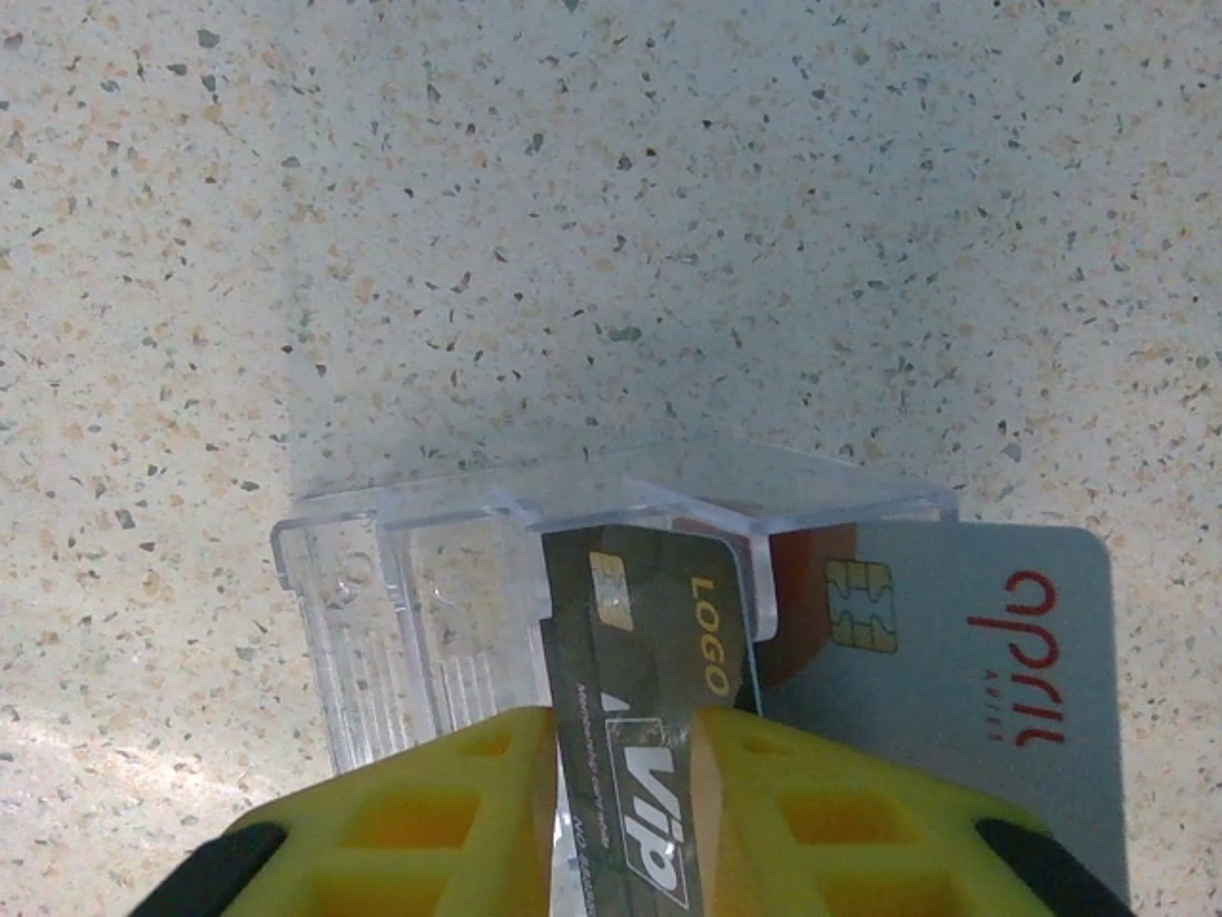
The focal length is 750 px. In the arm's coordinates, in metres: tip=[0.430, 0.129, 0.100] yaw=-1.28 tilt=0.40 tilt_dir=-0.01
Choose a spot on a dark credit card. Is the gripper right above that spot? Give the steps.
Dark credit card: pixel (640, 648)
Going straight down, the gripper lands at: (611, 698)
Gap right in the picture: about 0.004 m
Gap up in the picture: about 0.009 m
Picture right, in the arm's axes = (cos(yaw), sin(yaw)) = (cos(-1.28), sin(-1.28)) = (0.287, -0.958)
Picture up, in the arm's axes = (-sin(yaw), cos(yaw)) = (0.958, 0.287)
Move = gap right * picture right + gap up * picture up = 0.004 * (0.287, -0.958) + 0.009 * (0.958, 0.287) = (0.010, -0.001) m
New position = tip + move = (0.430, 0.129) + (0.010, -0.001) = (0.440, 0.128) m
Length of the move = sqrt(0.010^2 + (-0.001)^2) = 0.010 m
Lined up (within 0.02 m)? 0.010 < 0.02, so yes
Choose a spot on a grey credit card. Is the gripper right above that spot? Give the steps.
Grey credit card: pixel (955, 648)
Going straight down, the gripper lands at: (611, 698)
Gap right in the picture: about 0.034 m
Gap up in the picture: about 0.016 m
Picture right, in the arm's axes = (cos(yaw), sin(yaw)) = (cos(-1.28), sin(-1.28)) = (0.287, -0.958)
Picture up, in the arm's axes = (-sin(yaw), cos(yaw)) = (0.958, 0.287)
Move = gap right * picture right + gap up * picture up = 0.034 * (0.287, -0.958) + 0.016 * (0.958, 0.287) = (0.025, -0.028) m
New position = tip + move = (0.430, 0.129) + (0.025, -0.028) = (0.455, 0.101) m
Length of the move = sqrt(0.025^2 + (-0.028)^2) = 0.038 m
Lined up (within 0.02 m)? 0.038 >= 0.02, so no
